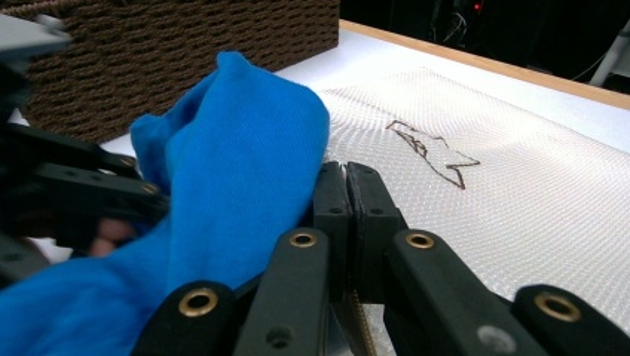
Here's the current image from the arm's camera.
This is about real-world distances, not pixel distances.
- est. distance point (442,159) to point (131,83): 29.0 cm
- point (244,91) distance from viewpoint: 11.4 cm
- point (219,129) depth: 10.1 cm
- depth of point (115,137): 31.2 cm
- point (442,159) distance to camera: 26.6 cm
- point (115,137) / point (244,91) distance: 26.1 cm
